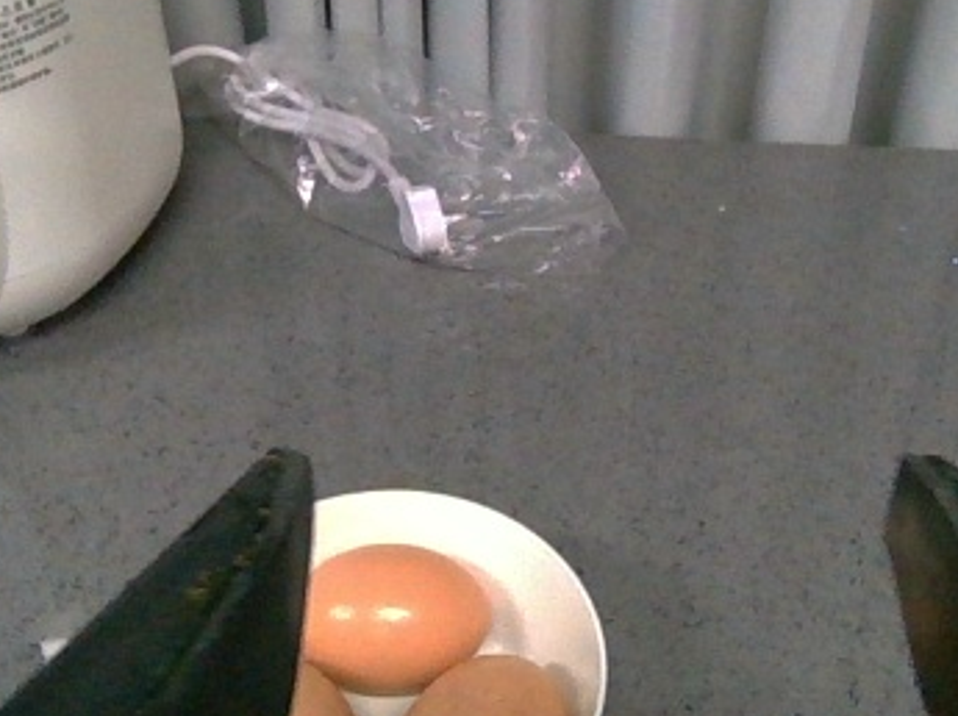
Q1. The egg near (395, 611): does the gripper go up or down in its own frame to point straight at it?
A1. Down

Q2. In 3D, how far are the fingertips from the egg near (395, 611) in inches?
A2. Approximately 8.8in

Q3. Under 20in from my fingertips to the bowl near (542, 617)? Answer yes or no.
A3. Yes

